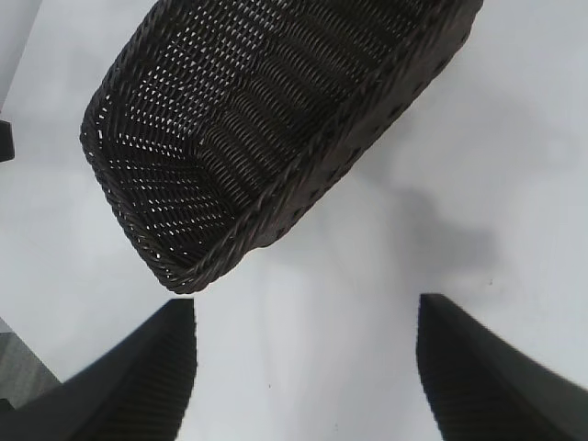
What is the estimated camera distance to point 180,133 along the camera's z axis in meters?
0.389

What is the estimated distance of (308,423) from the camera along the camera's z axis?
33.0cm

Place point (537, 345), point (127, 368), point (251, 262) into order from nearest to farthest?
1. point (127, 368)
2. point (537, 345)
3. point (251, 262)

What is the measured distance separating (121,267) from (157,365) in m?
0.383

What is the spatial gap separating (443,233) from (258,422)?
19.1 cm

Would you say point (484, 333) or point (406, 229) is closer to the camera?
point (484, 333)

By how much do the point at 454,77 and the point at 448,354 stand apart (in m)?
0.275

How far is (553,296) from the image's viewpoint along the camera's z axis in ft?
0.912

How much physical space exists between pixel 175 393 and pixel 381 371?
235 mm

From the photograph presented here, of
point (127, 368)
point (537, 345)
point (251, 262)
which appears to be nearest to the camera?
point (127, 368)

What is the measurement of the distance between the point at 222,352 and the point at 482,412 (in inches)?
12.30

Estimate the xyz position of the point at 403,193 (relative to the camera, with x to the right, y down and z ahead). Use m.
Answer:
(0.076, -0.012, 0.334)

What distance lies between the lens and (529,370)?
83 mm

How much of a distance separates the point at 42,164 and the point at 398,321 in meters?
0.445

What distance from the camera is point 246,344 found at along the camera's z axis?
0.365 m

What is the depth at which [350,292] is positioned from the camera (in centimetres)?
33.6

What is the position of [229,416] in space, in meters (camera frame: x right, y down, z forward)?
(-0.052, 0.157, 0.361)

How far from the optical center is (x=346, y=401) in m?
0.320

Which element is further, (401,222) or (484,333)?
(401,222)

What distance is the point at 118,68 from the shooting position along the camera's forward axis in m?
0.340

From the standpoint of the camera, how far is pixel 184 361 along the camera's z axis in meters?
0.110

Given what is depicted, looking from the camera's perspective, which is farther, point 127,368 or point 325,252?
point 325,252

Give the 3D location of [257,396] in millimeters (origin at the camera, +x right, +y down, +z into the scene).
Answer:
(-29, 139, 353)
